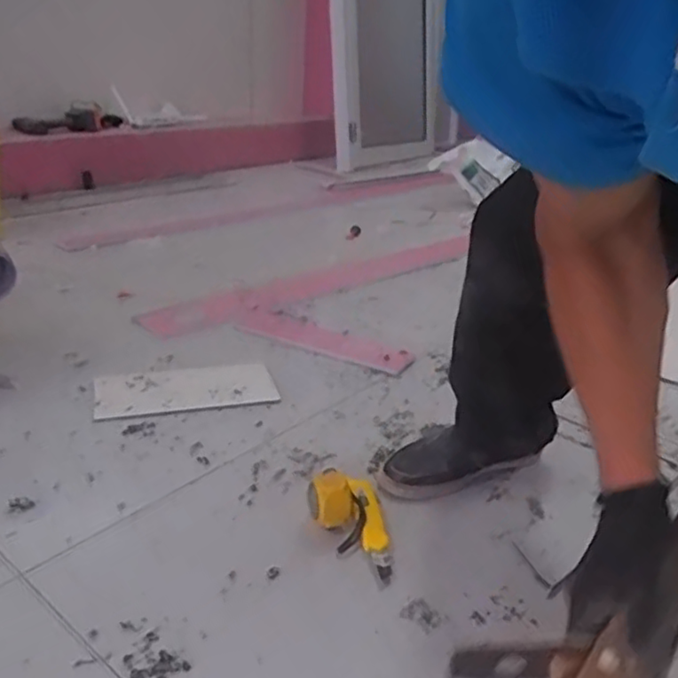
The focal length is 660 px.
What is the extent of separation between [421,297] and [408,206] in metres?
0.617

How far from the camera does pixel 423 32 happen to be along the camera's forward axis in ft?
7.806

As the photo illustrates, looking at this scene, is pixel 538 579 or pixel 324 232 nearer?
pixel 538 579

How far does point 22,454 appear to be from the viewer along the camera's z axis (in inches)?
32.71

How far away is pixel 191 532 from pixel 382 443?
30.3 centimetres

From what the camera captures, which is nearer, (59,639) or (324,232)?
(59,639)

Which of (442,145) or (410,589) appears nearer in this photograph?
(410,589)

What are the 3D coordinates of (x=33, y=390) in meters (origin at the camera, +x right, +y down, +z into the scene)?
(-0.448, 0.076, 0.970)

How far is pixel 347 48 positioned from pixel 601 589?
1922mm

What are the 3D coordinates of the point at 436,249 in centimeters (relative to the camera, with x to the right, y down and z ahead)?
(24.7, -22.7, 168.3)

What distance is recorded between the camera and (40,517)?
742mm

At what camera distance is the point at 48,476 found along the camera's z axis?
79.8cm

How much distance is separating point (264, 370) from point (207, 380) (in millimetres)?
97

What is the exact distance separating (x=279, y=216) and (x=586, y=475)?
116.8cm

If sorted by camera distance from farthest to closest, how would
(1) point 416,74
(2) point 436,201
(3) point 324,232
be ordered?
1. (1) point 416,74
2. (2) point 436,201
3. (3) point 324,232

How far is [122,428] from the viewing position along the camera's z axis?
908 millimetres

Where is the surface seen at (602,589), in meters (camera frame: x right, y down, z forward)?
(0.191, 0.182, 0.481)

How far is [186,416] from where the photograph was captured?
953 mm

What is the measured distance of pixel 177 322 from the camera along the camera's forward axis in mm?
1214

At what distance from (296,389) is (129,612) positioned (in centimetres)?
46.3

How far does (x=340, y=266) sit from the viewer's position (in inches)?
60.45

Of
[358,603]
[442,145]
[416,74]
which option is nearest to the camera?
[358,603]

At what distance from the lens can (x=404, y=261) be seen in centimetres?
161.6
